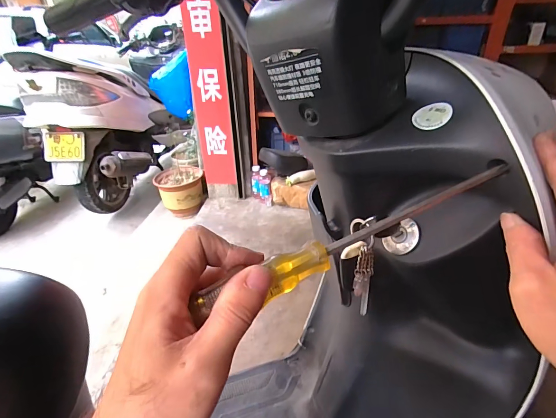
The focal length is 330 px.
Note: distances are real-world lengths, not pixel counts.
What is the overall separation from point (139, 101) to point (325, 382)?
7.371ft

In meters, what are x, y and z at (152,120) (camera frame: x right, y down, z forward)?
(-0.954, -0.675, 2.500)

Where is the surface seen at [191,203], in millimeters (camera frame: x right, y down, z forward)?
(-543, -34, 2065)

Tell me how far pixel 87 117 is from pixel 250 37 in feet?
6.675

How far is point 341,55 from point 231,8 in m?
0.148

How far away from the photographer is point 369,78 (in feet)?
0.821

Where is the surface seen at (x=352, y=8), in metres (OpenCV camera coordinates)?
(0.050, -0.136, 0.222)

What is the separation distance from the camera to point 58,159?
6.375ft

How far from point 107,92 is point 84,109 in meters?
0.177

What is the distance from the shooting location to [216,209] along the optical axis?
194.6 cm

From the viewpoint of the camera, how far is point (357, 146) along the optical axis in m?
0.278

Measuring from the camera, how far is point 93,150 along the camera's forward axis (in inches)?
78.76

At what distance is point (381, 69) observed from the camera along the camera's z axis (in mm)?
250

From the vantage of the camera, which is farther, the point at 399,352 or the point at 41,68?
the point at 41,68

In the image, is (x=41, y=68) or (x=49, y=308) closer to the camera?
(x=49, y=308)

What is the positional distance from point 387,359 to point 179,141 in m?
2.420

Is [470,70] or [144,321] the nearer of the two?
[144,321]

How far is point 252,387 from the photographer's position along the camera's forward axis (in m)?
0.676

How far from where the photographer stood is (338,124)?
272 millimetres

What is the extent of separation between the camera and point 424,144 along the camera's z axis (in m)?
0.256

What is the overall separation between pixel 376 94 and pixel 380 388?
43.2cm

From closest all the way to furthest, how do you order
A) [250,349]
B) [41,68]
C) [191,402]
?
[191,402] → [250,349] → [41,68]

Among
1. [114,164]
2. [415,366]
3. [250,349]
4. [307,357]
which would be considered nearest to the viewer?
[415,366]
